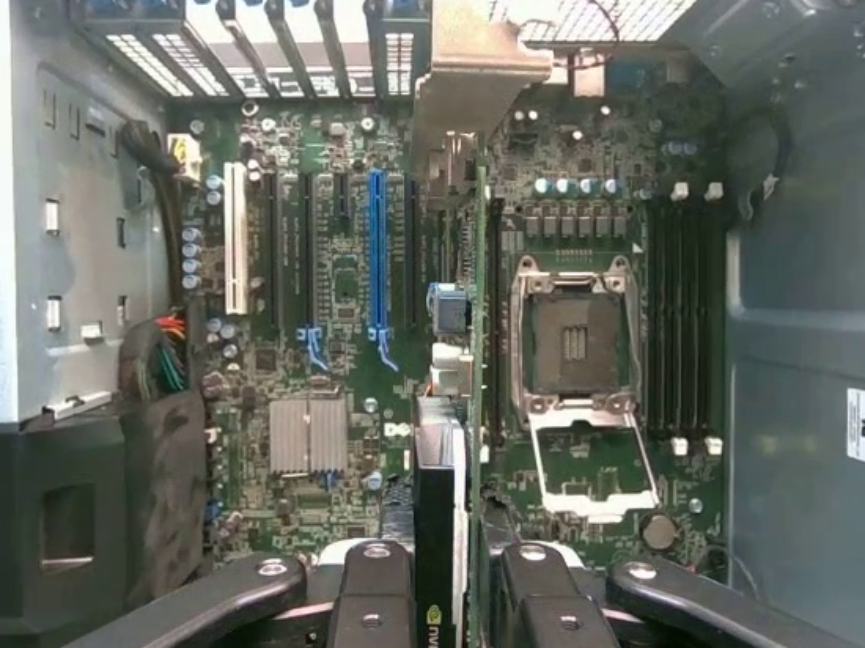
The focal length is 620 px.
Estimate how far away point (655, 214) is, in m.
0.367
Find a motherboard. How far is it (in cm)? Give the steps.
Pixel: (338, 271)
Endpoints: (205, 330), (719, 311)
Apparent span = √((719 - 205)² + (330 - 311)²) = 514 px
True span ≈ 30.4 cm
Distance from the camera = focal length × true span / apparent span = 620 × 30.4 / 514 = 36.7 cm
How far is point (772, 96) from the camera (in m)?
0.314
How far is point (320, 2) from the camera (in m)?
0.254
